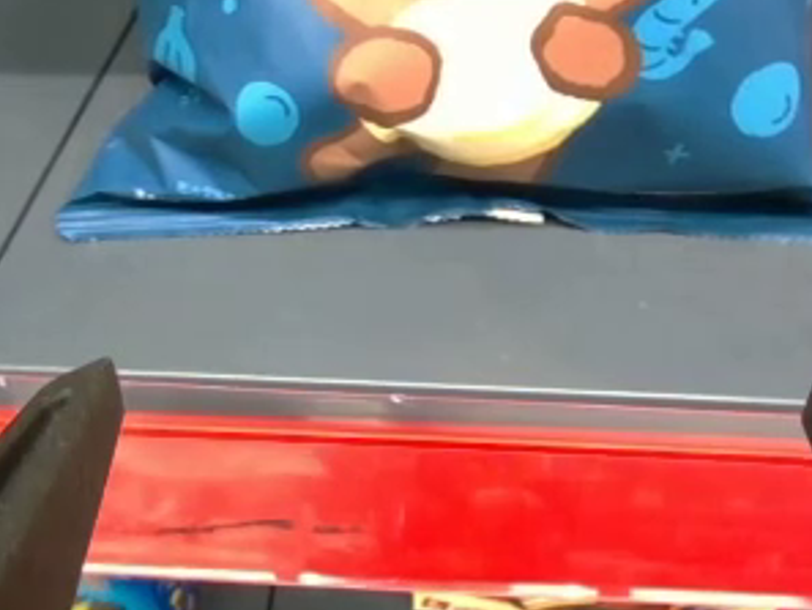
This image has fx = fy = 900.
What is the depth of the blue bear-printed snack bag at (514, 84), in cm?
21.3
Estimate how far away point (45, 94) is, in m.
0.283
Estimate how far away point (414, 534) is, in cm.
20.7
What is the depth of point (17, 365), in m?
0.204
